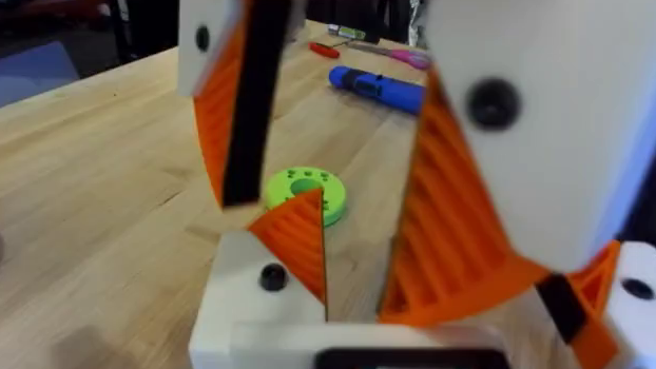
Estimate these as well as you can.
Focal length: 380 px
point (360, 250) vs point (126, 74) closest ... Point (360, 250)
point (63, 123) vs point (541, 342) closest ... Point (541, 342)
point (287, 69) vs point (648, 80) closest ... Point (648, 80)
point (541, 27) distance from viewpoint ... 6.5 centimeters
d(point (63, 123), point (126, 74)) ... 17.0 centimeters
